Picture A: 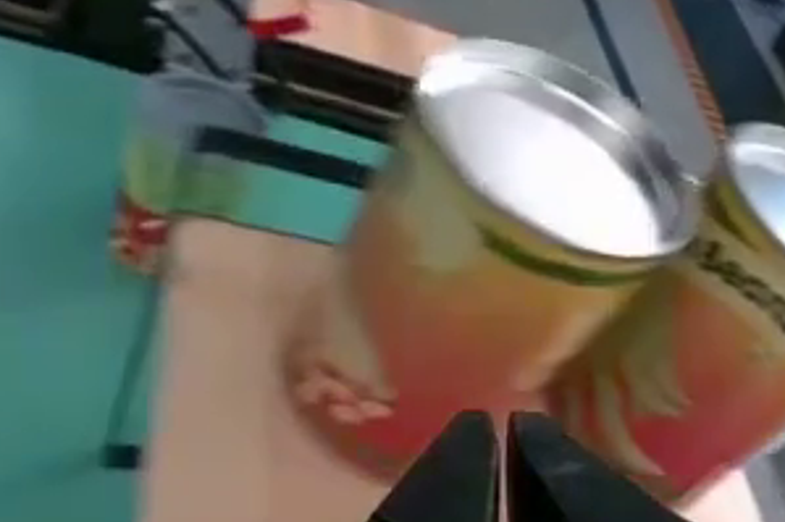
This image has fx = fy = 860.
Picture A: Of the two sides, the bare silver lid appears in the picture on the right.
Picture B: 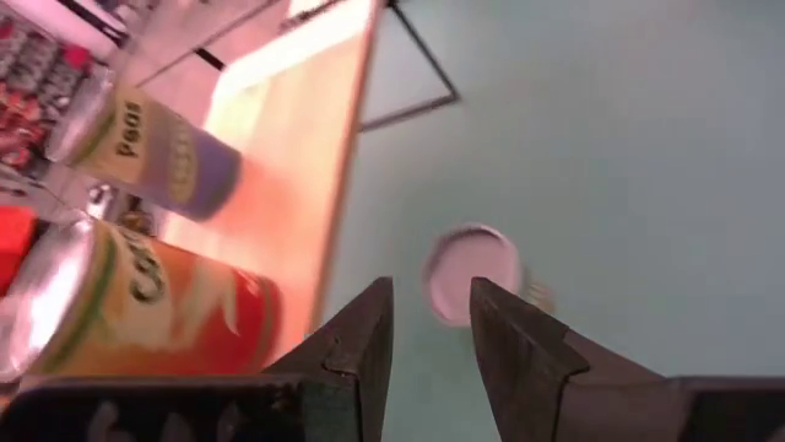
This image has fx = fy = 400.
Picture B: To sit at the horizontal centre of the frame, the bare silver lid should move right.
